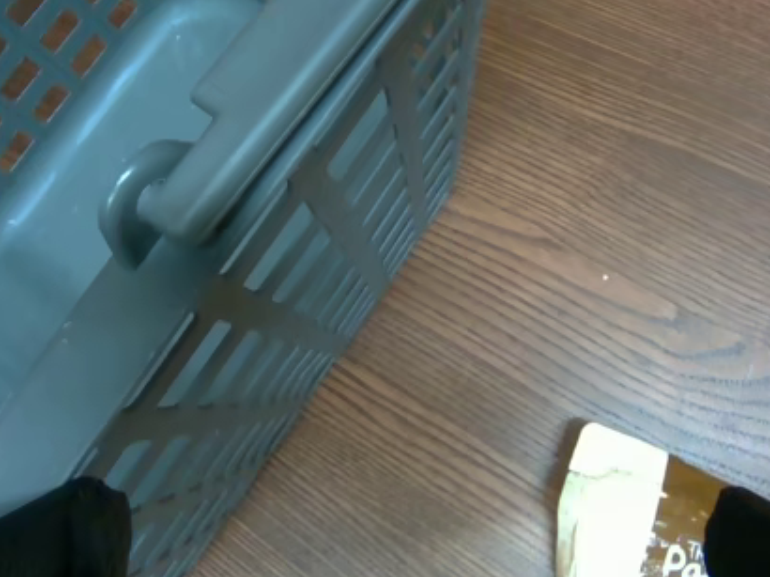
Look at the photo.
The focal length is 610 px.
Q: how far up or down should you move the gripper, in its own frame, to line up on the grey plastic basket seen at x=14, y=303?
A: 9.7 cm down
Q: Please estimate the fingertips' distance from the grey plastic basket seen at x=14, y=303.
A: 37.6 cm
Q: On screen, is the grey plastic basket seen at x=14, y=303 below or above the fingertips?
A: above
